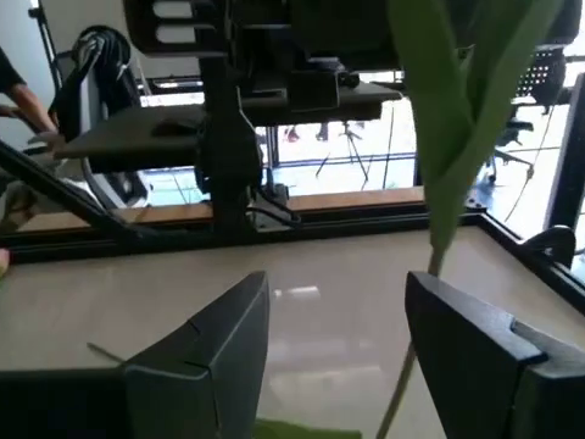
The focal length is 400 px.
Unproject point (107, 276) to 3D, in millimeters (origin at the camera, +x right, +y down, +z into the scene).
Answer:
(-238, 73, 521)

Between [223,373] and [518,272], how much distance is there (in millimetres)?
501

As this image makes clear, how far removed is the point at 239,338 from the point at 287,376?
296mm

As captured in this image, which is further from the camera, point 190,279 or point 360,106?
point 360,106

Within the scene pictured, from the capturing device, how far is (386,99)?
964 millimetres

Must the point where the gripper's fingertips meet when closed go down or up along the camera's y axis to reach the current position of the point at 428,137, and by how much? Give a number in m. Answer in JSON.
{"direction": "up", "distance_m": 0.040}

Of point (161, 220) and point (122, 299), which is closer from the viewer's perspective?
point (122, 299)

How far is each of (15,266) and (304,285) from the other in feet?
1.339

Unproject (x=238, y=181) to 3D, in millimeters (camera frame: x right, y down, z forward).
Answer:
(-72, -52, 535)

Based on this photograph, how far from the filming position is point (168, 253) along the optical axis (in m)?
0.572

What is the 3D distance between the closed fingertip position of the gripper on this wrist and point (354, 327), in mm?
306

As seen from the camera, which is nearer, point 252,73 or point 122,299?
point 252,73

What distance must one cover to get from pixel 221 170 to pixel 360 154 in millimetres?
3261

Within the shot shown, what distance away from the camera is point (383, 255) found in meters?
0.528

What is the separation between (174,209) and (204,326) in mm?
651

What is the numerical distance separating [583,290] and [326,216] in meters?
0.348

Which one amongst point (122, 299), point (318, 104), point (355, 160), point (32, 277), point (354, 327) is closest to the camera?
point (318, 104)

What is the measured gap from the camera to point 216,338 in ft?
0.220

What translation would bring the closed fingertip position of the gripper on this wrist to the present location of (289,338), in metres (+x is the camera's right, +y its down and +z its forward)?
(-0.018, 0.098, 0.279)

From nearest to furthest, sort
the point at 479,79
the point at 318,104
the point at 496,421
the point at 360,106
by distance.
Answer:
the point at 496,421, the point at 479,79, the point at 318,104, the point at 360,106

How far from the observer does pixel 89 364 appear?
373 mm

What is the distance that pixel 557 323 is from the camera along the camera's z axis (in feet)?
1.252

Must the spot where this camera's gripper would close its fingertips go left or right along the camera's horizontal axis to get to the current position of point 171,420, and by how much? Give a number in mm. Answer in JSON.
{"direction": "left", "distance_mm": 28}

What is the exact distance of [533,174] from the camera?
120.36 inches

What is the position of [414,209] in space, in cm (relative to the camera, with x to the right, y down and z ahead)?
(19.7, -1.7, 63.0)

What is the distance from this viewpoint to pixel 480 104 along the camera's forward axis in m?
0.095

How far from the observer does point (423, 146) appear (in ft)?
0.340
